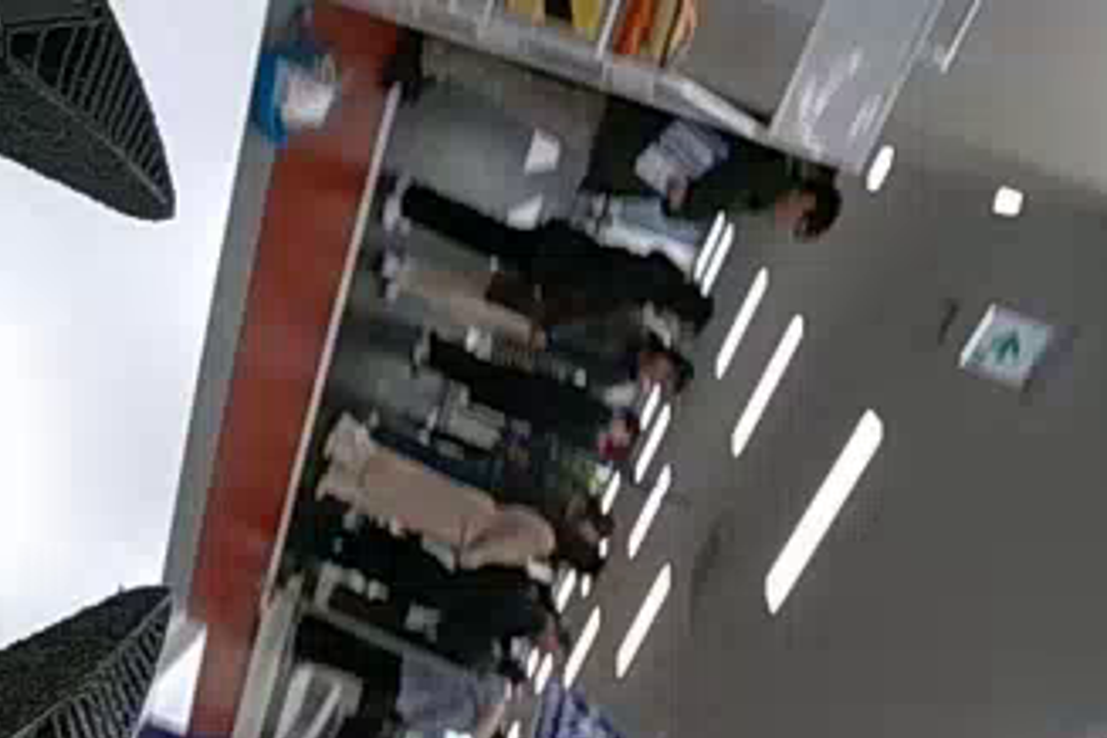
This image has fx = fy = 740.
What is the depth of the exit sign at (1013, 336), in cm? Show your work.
Physical span: about 25.4 cm
Endpoints: (993, 378), (1024, 314)
Apparent span = sqrt((1024 - 993)^2 + (378 - 314)^2) = 71 px
Depth = focal length * physical span / apparent span = 740 * 25.4 / 71 = 264.7 cm
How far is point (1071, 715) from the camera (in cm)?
208.0
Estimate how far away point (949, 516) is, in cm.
301.9
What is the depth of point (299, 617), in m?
4.743
